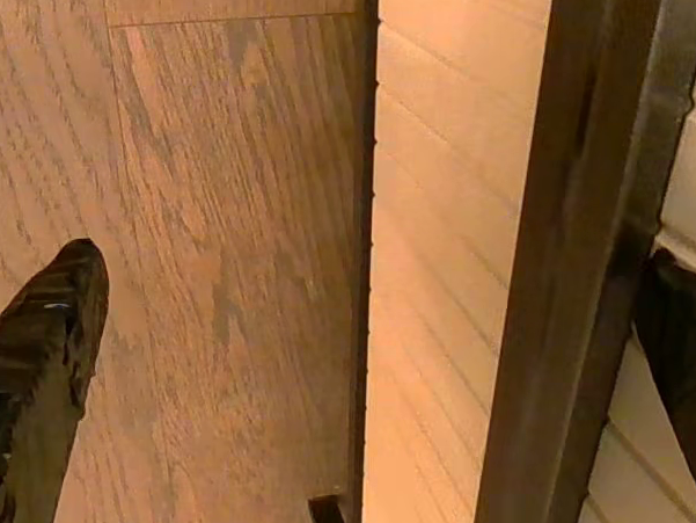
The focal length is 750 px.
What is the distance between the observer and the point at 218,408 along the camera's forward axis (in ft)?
1.569

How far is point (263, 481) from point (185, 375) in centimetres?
11.5

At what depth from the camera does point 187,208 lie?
408mm

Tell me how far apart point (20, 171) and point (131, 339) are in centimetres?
11.7

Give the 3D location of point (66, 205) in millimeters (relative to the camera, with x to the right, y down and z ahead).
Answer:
(-148, -29, 385)

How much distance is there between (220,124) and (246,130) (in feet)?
0.046

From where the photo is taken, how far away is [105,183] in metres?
0.387

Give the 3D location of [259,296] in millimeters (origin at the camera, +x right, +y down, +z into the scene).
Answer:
(-54, 22, 449)

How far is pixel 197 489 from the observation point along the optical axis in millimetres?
505

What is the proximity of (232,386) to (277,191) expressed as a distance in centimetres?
13.5

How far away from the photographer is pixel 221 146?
39.9cm

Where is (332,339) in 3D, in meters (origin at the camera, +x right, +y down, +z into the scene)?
(-0.010, 0.051, 0.482)

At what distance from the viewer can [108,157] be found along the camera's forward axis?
38.2cm

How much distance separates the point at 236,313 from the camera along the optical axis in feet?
1.475

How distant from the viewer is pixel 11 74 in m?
0.349

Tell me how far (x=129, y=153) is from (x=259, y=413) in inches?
7.81

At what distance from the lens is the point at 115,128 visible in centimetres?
37.6

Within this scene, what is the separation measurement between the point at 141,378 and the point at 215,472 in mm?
99
